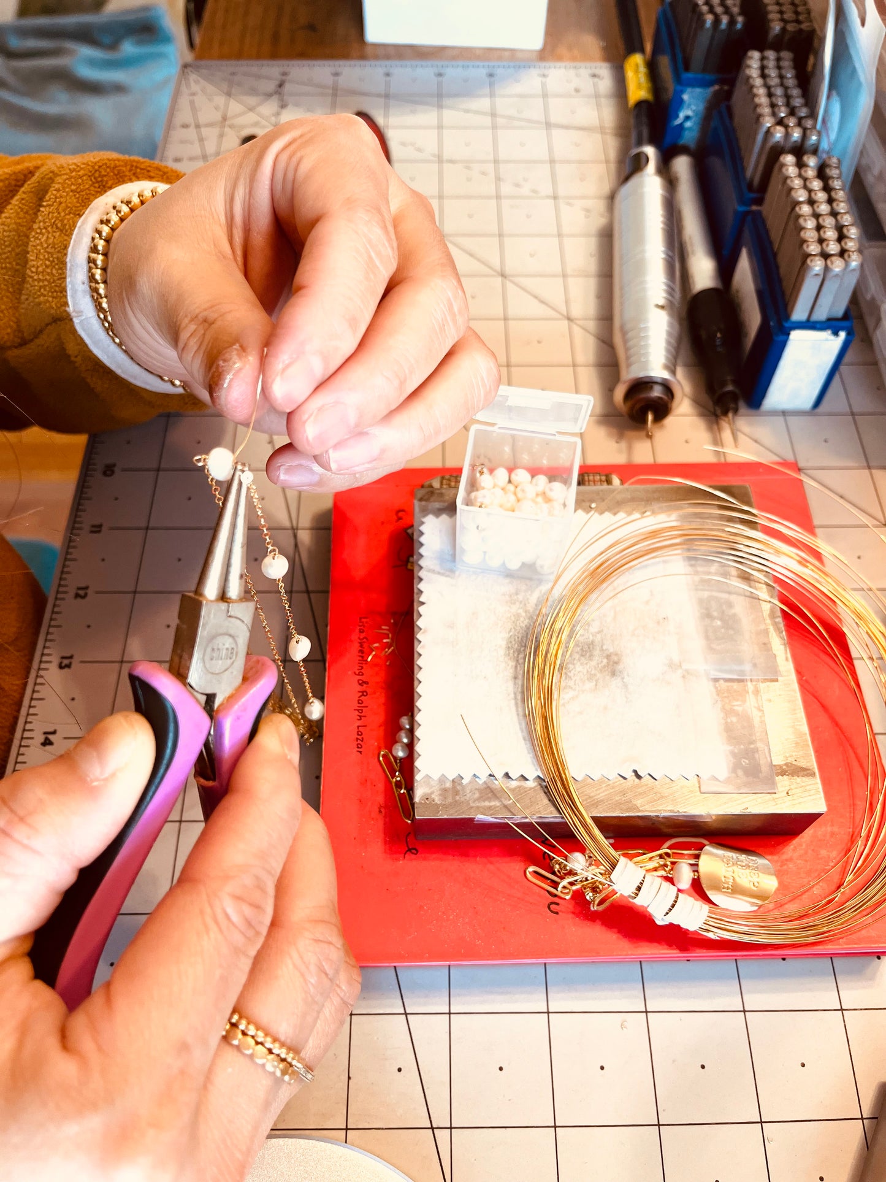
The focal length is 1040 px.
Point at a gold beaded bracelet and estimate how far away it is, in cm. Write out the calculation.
Position in the image: (100, 265)
Edge pixels: (112, 208), (124, 353)
Size in the image = sqrt((124 - 112)^2 + (353 - 208)^2) = 145 px
Physical size ≈ 4.0 cm
Distance from the camera = focal length * physical size / size in the image = 1040 * 4.0 / 145 = 28.7 cm
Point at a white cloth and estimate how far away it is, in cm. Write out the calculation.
Position in the image: (601, 679)
Edge pixels: (417, 644), (715, 703)
Size in the image = sqrt((715 - 417)^2 + (703 - 644)^2) = 304 px
Physical size ≈ 9.0 cm
Distance from the camera = focal length * physical size / size in the image = 1040 * 9.0 / 304 = 30.8 cm
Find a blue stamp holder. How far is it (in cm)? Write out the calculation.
Position in the image: (777, 337)
Edge pixels: (744, 216), (808, 408)
Size in the image = sqrt((808 - 744)^2 + (408 - 216)^2) = 202 px
Physical size ≈ 7.1 cm
Distance from the camera = focal length * physical size / size in the image = 1040 * 7.1 / 202 = 36.6 cm
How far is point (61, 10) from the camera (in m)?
0.440
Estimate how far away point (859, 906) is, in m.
0.287
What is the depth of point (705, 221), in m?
0.405
